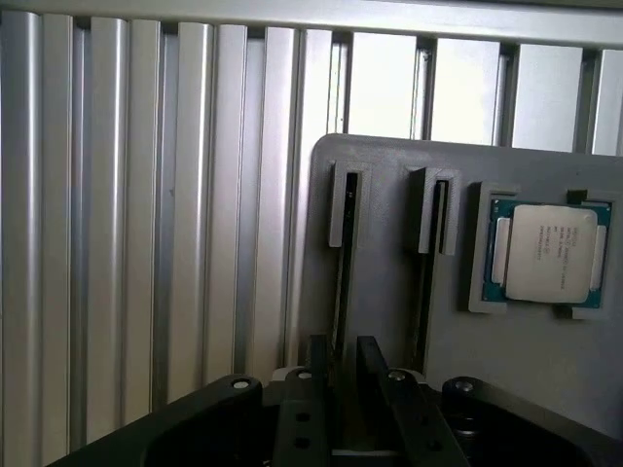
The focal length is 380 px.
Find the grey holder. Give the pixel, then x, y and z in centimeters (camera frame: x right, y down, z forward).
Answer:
[389, 311], at (3.7, 3.4, 17.8)

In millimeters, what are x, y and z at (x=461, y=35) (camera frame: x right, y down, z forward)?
(72, -96, 180)

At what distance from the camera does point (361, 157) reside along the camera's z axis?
0.572ft

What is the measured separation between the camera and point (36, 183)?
0.181 m

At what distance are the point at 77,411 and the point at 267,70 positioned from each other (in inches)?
7.52

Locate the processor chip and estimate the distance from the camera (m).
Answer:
[550,252], 0.164 m

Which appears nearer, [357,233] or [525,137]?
[357,233]

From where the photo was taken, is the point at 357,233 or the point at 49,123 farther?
the point at 49,123

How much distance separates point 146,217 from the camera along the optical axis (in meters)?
0.183

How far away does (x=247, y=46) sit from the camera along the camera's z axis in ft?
0.594

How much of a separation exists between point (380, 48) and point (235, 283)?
0.131m

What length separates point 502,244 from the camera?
0.540 ft

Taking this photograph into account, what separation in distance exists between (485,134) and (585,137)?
0.168ft

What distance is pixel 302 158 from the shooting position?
181 millimetres

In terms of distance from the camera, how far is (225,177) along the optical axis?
0.183 m

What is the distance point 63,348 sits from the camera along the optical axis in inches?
7.31

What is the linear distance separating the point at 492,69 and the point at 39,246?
23.3cm

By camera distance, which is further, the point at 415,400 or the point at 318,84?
the point at 318,84

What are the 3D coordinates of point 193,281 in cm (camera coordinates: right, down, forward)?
(-5.7, 2.1, 18.5)
